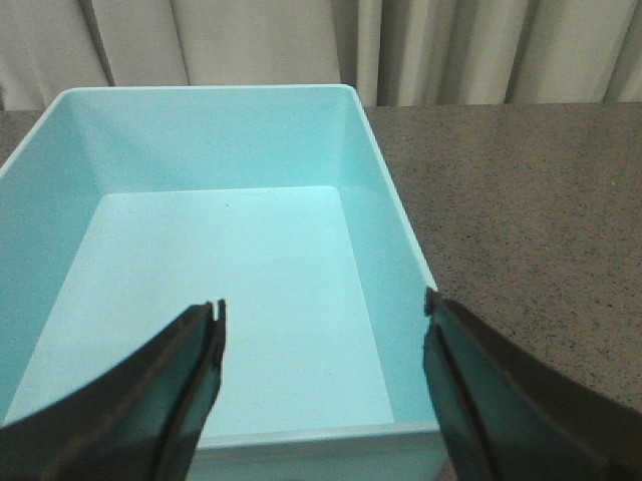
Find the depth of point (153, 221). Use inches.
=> Approximately 16.8 inches
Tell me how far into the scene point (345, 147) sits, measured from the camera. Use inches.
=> Approximately 17.0 inches
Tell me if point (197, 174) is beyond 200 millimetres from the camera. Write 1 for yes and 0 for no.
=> 1
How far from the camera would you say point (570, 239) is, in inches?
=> Approximately 16.7 inches
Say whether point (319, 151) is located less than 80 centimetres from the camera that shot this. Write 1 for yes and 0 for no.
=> 1
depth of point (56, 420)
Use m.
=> Approximately 0.068 metres
